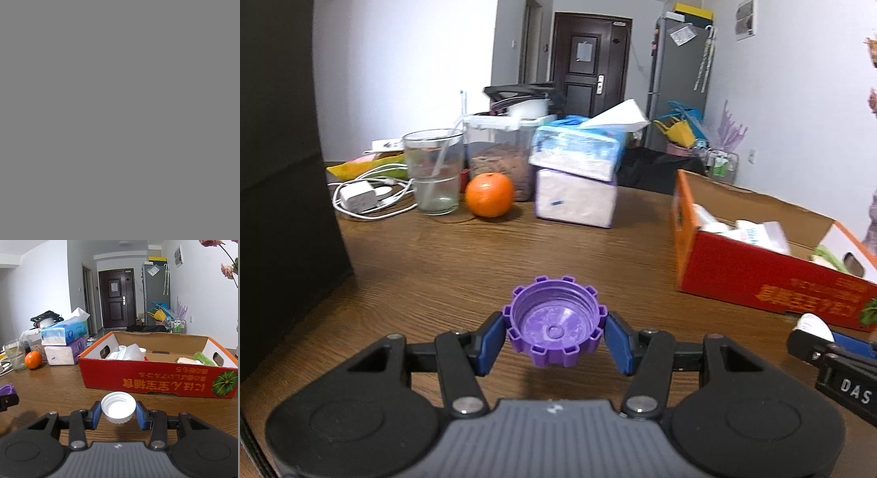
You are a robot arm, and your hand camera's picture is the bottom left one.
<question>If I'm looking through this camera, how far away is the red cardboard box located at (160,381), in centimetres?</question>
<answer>23.2 cm</answer>
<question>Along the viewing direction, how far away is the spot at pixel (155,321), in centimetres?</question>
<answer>266.8 cm</answer>
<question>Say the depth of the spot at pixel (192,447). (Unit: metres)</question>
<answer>0.045 m</answer>
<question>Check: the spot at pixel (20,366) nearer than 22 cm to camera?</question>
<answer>no</answer>
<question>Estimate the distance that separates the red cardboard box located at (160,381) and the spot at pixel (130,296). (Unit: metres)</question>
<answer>4.673 m</answer>
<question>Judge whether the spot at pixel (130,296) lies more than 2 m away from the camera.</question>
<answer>yes</answer>
